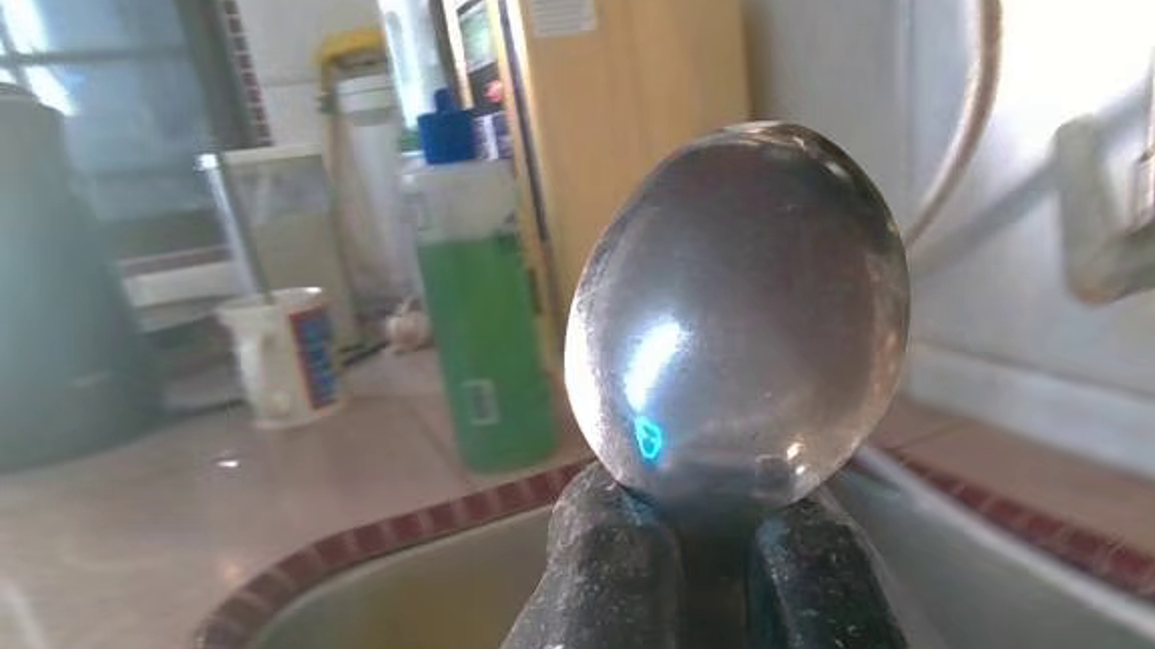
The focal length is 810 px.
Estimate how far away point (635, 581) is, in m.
0.067
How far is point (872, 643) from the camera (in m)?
0.062
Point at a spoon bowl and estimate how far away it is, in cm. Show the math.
Position in the image: (736, 314)
Edges: (730, 499), (744, 126)
Span in the image = √((744 - 730)² + (499 - 126)²) = 373 px
Physical span ≈ 3.8 cm
Distance = focal length · physical span / span in the image = 810 · 3.8 / 373 = 8.3 cm
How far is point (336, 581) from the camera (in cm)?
40.1
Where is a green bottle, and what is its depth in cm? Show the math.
Position in the image: (483, 310)
Edges: (423, 293), (528, 272)
Span in the image = √((528 - 423)² + (293 - 272)²) = 107 px
Physical span ≈ 5.8 cm
Distance = focal length · physical span / span in the image = 810 · 5.8 / 107 = 43.9 cm
